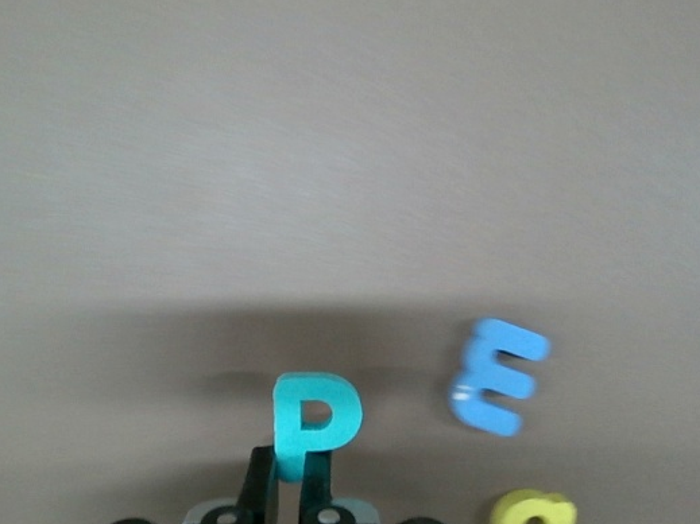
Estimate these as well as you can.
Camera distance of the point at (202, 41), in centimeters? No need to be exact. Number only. 17
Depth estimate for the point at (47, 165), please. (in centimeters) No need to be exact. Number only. 17
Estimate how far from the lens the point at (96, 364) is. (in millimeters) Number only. 169
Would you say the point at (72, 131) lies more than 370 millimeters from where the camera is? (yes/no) No.
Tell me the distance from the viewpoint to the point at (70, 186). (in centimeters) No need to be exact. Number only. 17
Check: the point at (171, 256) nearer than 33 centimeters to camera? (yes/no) Yes.
